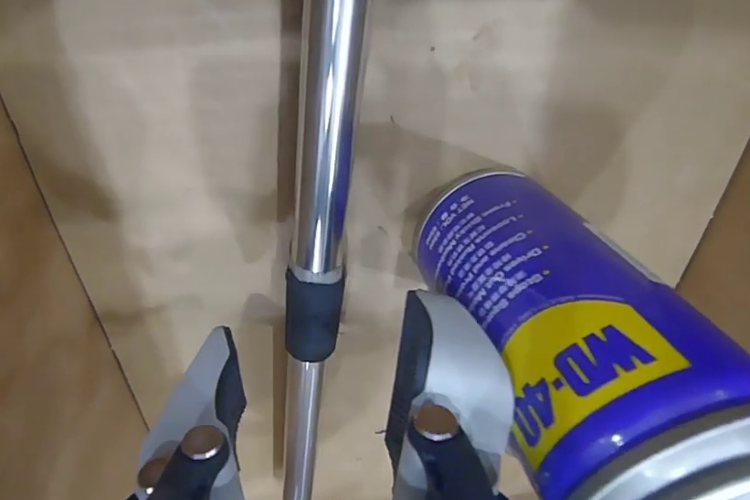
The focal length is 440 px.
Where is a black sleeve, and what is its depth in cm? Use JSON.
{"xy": [314, 304], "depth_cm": 13.8}
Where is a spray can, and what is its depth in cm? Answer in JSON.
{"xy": [583, 357], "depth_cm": 8.3}
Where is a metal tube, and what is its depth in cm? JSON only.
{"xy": [337, 100], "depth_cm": 10.5}
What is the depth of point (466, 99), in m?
0.121
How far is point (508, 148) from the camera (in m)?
0.130
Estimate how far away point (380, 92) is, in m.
0.121
